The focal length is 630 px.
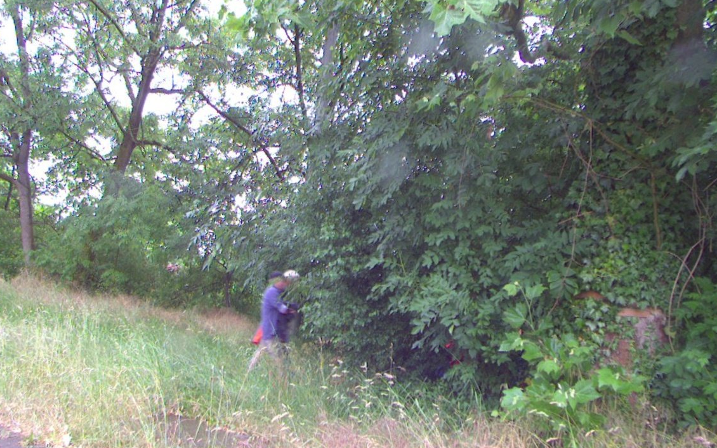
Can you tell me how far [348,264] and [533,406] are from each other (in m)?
2.19

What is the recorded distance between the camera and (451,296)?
14.4 ft

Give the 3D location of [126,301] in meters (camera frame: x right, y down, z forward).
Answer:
(-5.29, 1.68, 13.88)

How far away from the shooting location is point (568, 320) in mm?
4439

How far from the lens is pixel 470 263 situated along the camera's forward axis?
4.59 metres

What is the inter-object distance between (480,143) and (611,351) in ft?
5.16

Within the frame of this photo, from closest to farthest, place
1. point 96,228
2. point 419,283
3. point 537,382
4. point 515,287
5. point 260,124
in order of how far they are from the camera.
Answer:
point 537,382 < point 515,287 < point 419,283 < point 260,124 < point 96,228

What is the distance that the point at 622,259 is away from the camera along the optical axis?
4293 mm

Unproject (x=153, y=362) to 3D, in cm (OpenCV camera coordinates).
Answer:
(-219, 142, 647)

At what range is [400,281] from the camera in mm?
4747

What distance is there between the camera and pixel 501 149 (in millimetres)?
4670

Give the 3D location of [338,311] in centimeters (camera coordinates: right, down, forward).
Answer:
(-19, 78, 576)

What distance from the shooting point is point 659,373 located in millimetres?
4126

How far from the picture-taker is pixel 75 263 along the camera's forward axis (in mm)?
13944

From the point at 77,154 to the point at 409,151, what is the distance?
47.1 ft

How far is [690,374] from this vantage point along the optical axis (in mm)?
3897

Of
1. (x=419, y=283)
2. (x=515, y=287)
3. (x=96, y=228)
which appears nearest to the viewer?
(x=515, y=287)

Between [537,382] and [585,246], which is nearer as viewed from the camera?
[537,382]

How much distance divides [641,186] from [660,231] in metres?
0.34

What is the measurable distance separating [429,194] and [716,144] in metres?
1.85

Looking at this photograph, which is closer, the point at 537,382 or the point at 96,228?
the point at 537,382

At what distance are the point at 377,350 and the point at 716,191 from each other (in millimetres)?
3368

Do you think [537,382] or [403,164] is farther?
[403,164]
